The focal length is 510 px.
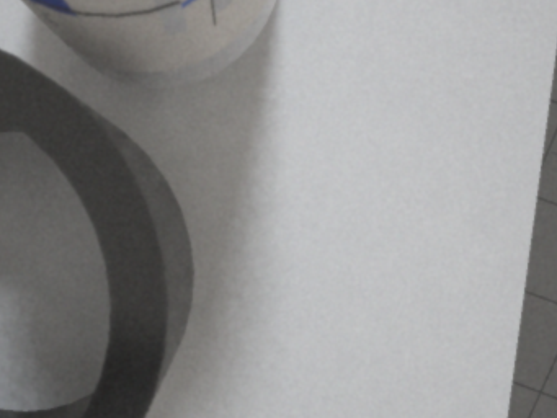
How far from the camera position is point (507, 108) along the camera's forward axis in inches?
5.42

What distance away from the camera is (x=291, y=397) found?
0.433ft

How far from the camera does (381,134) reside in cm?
13.5

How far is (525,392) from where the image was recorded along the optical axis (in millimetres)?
139

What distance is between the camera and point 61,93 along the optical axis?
3.23 inches

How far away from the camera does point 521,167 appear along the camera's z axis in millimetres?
138

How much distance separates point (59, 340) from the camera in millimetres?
127

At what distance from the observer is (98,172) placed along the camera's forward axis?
0.270 feet
